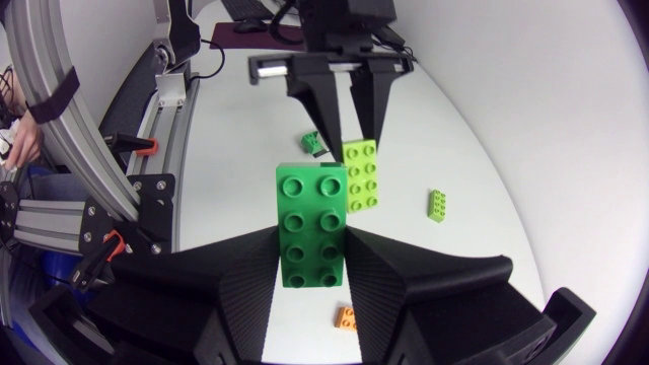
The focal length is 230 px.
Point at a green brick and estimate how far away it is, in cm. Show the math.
Position in the image: (313, 225)
Endpoints: (278, 225), (345, 225)
Size in pixels = 345 − 278 = 67 px
Actual size ≈ 3.0 cm
Depth = focal length × actual size ÷ size in pixels = 230 × 3.0 ÷ 67 = 10.3 cm
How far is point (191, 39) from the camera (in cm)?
30.6
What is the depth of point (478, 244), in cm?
40.5
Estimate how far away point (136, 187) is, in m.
0.247
